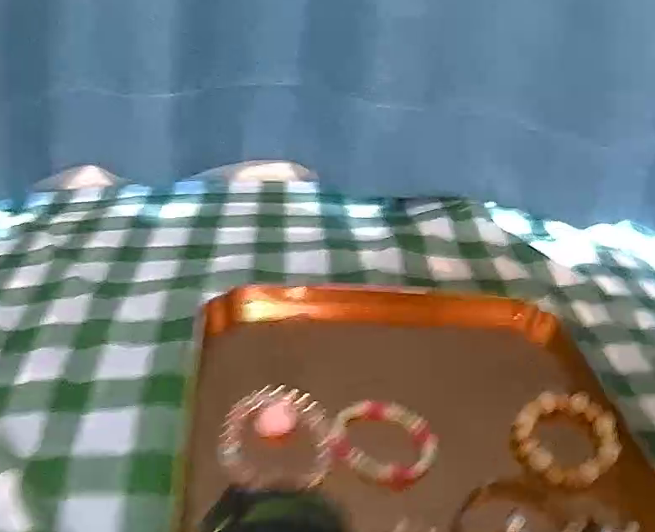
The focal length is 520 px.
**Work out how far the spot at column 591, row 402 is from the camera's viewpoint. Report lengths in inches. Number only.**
11.4

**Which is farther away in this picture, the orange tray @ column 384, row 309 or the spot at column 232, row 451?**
orange tray @ column 384, row 309

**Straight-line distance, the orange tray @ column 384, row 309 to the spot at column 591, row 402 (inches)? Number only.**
6.1

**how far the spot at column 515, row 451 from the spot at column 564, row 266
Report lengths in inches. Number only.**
9.5

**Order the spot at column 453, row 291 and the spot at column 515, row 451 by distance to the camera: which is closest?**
spot at column 515, row 451

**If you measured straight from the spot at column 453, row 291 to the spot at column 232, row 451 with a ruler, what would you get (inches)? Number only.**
7.9

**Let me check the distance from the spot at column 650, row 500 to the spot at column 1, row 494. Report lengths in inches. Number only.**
13.8

